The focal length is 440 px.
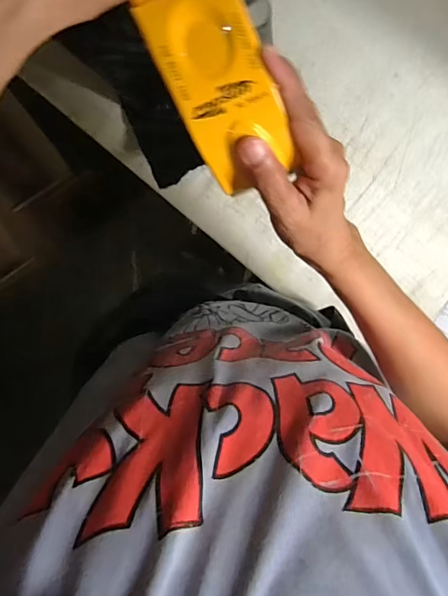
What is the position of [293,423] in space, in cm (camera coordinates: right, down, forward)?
(4.0, 6.5, 25.9)

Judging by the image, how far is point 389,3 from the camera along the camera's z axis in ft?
1.600

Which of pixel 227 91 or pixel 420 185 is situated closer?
pixel 227 91

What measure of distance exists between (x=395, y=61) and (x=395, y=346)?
399mm

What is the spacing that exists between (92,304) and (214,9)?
1140 mm

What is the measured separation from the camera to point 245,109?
9.06 inches

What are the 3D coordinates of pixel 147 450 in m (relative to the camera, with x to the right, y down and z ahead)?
(-0.037, 0.073, 0.248)

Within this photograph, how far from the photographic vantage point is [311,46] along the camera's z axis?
507mm

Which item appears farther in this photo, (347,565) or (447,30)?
(447,30)

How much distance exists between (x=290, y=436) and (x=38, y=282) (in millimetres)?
1048

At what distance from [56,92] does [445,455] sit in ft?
1.884

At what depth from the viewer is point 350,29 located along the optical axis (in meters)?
0.501

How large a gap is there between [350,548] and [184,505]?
73 mm

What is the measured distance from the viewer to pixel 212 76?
223 mm

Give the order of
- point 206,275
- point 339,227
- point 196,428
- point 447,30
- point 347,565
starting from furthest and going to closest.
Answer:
point 206,275 > point 447,30 > point 339,227 > point 196,428 > point 347,565

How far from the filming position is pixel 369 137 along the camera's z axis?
0.534 meters

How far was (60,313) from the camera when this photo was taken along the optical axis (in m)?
1.231

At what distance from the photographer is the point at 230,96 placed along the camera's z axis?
8.93 inches

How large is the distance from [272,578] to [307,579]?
14mm

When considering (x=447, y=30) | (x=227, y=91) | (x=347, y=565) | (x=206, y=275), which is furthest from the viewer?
(x=206, y=275)

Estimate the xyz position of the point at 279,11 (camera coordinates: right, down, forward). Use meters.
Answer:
(0.070, -0.367, 0.493)

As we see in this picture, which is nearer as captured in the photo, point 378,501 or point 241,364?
point 378,501

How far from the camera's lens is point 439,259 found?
0.562m
